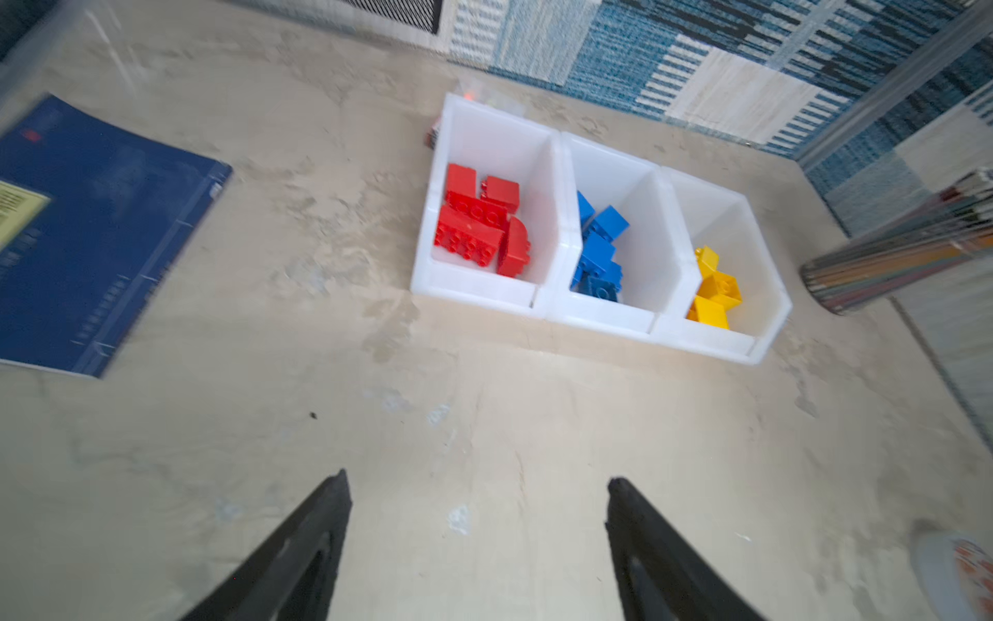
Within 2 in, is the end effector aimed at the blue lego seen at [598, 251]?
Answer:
no
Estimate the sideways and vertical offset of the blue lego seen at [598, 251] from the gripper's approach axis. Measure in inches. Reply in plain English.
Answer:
The in-plane displacement from the gripper axis to the blue lego seen at [598, 251] amounts to 5.0 in to the right and 1.2 in down.
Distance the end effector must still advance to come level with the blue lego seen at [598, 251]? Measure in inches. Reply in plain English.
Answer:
The forward distance from the fingertips along the tool axis to the blue lego seen at [598, 251] is 11.0 in.
